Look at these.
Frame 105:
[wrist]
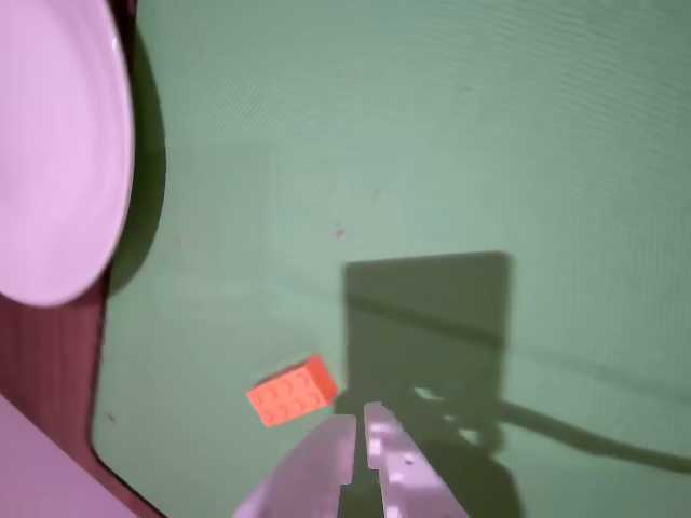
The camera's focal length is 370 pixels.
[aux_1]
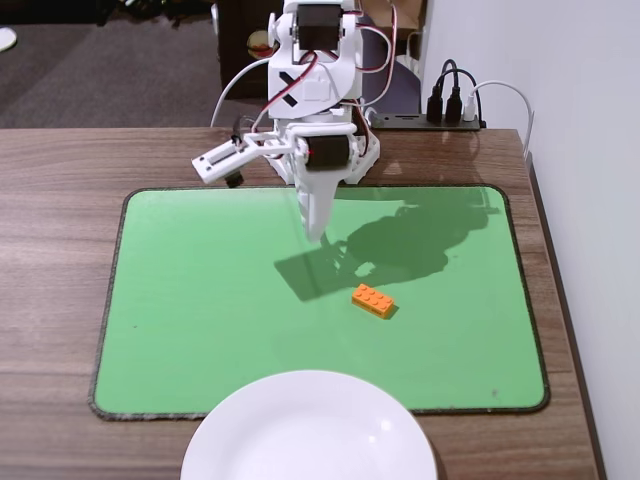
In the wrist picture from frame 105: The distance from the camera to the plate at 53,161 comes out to 0.191 m.
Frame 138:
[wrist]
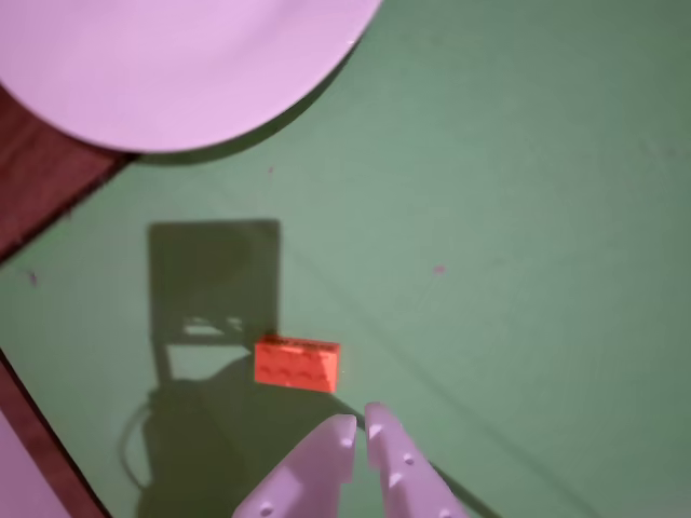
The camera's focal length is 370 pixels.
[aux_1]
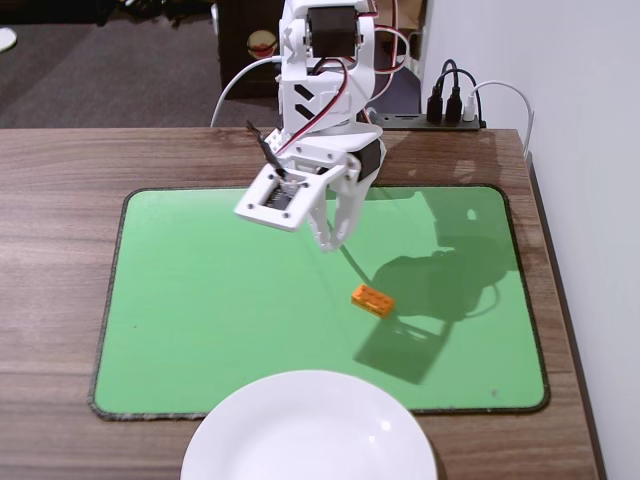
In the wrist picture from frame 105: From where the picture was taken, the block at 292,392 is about 0.147 m away.
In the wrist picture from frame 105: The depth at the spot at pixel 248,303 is 0.160 m.
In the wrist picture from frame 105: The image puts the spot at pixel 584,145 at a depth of 0.096 m.
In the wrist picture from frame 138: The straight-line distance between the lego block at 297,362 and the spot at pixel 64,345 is 0.127 m.
